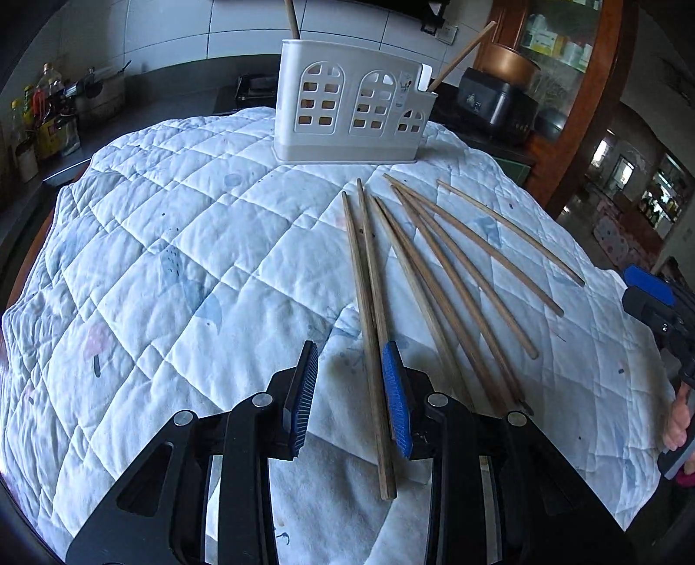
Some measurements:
Operator: Is pixel (265, 80) out past 100 centimeters from the camera? Return a boolean.
Robot: False
Operator: Quick one: pixel (414, 156) or pixel (310, 467), which is farther out from the camera?
Robot: It's pixel (414, 156).
Operator: Could you figure out which of pixel (348, 453) and pixel (514, 231) is farther away?
Robot: Pixel (514, 231) is more distant.
Operator: Does pixel (250, 166) fall at a range of less than 40 centimeters from the camera? Return a boolean.
Robot: True
Operator: Range to pixel (525, 346)? In cm, please. Round it.
Robot: 17 centimeters, roughly.
Operator: how far away is pixel (514, 231) from pixel (265, 80)
In cm, please. Round it.
Robot: ~71 centimeters
